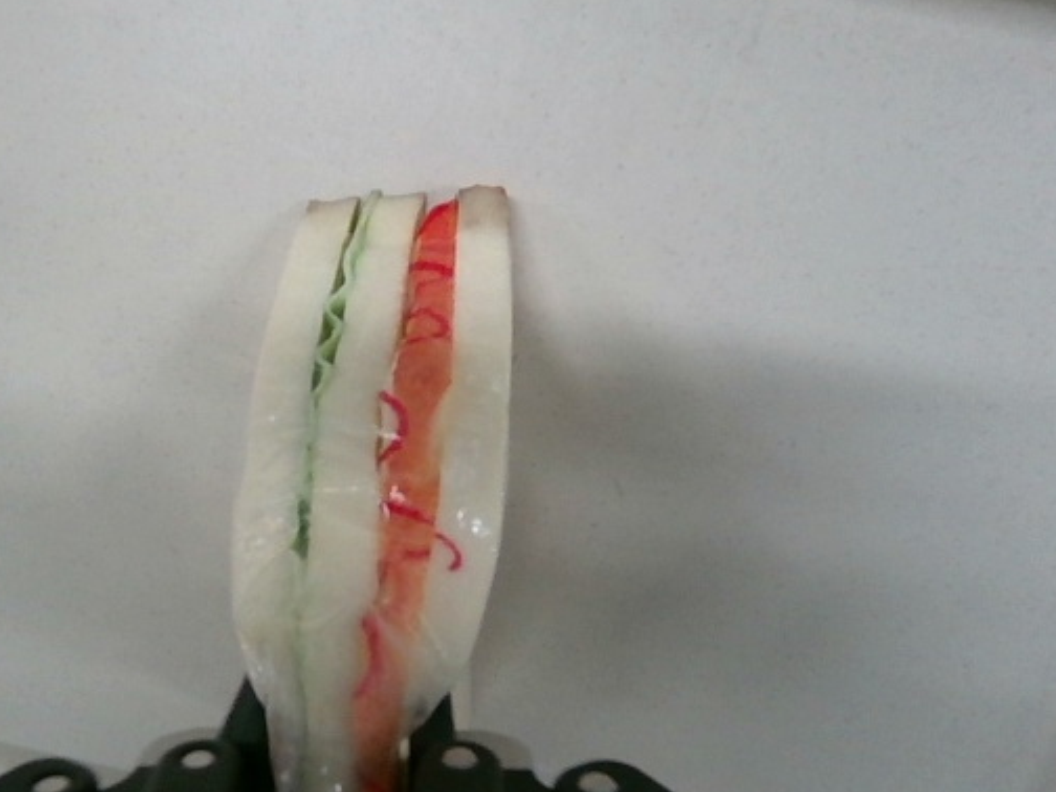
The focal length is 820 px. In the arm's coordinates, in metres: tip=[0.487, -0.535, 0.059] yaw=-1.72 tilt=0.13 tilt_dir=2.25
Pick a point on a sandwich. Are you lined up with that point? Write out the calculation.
Sandwich: pixel (376, 529)
Where the gripper would land: (354, 694)
Error right in the image ≈ 0.008 m
Error up in the image ≈ 0.045 m
Image right, in the arm's axes = (cos(yaw), sin(yaw)) = (cos(-1.72), sin(-1.72)) = (-0.149, -0.989)
Image up, in the arm's axes = (-sin(yaw), cos(yaw)) = (0.989, -0.149)
Move = error right × image right + error up × image up = 0.008 × (-0.149, -0.989) + 0.045 × (0.989, -0.149) = (0.043, -0.015) m
New position = tip + move = (0.487, -0.535) + (0.043, -0.015) = (0.530, -0.550) m
Length of the move = √(0.043² + (-0.015)²) = 0.046 m
Lined up (within 0.02 m)? 0.046 ≥ 0.02, so no
